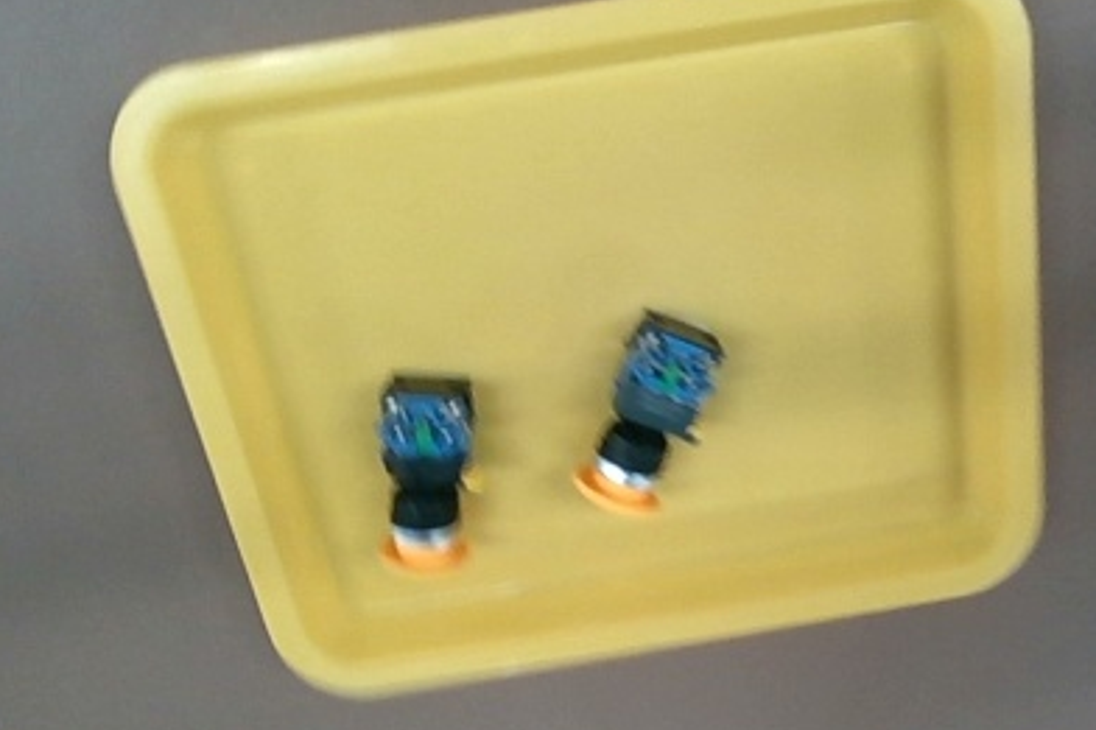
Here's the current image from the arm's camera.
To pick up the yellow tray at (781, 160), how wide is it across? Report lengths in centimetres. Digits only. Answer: 33.3
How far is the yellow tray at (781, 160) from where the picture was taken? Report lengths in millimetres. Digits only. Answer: 426
